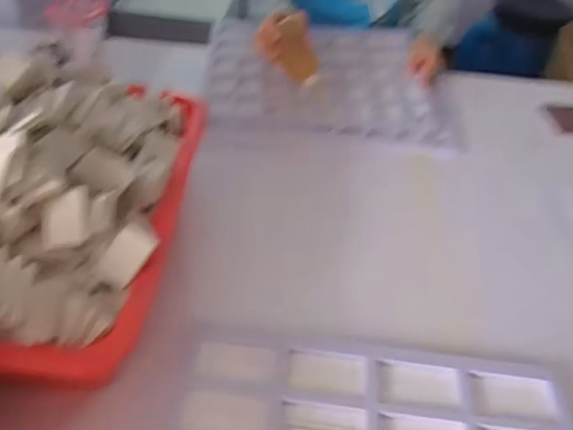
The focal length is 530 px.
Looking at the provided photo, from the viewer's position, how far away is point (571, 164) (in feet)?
2.730

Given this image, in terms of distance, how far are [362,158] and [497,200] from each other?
22.9cm

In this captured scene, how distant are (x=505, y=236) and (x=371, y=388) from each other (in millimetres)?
396

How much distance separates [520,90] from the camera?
107.2 centimetres

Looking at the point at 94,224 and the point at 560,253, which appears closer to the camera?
the point at 94,224

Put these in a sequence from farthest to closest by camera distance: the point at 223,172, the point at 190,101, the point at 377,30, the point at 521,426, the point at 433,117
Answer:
1. the point at 377,30
2. the point at 433,117
3. the point at 223,172
4. the point at 190,101
5. the point at 521,426

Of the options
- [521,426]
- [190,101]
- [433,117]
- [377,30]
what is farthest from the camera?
[377,30]

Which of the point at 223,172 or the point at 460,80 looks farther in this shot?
the point at 460,80

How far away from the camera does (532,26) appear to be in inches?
68.31

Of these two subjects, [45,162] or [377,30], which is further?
[377,30]

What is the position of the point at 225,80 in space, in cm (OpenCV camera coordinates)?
(-11.1, -24.7, 96.6)

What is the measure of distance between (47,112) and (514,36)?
169.8cm

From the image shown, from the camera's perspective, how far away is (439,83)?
1.067m

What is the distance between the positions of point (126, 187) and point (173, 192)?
0.198 ft

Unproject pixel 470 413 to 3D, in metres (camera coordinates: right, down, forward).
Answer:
(0.196, 0.211, 0.561)

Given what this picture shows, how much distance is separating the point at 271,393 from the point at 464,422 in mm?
204

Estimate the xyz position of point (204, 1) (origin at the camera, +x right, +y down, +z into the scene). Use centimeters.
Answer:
(-24.3, -62.9, 155.7)

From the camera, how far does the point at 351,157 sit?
36.03 inches

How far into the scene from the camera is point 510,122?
949 mm

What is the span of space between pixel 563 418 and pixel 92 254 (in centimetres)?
51.9

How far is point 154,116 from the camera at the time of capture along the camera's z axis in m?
0.670

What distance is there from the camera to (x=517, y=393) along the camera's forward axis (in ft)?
1.909

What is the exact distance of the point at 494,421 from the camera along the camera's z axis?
1.838 ft
